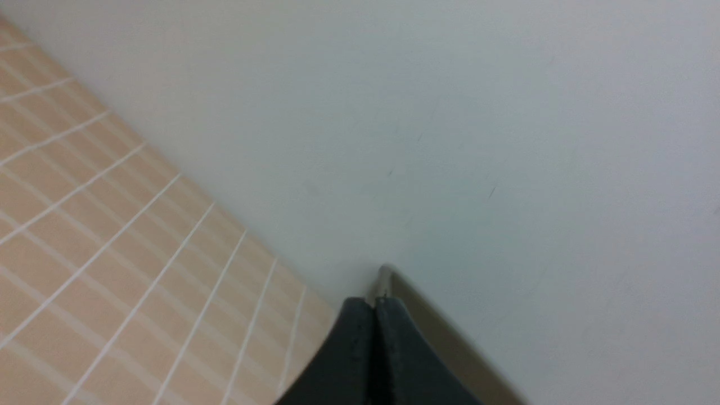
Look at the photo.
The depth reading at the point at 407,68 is 53 cm.
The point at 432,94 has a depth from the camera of 54 cm.
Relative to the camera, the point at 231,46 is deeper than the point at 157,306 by 9 cm.
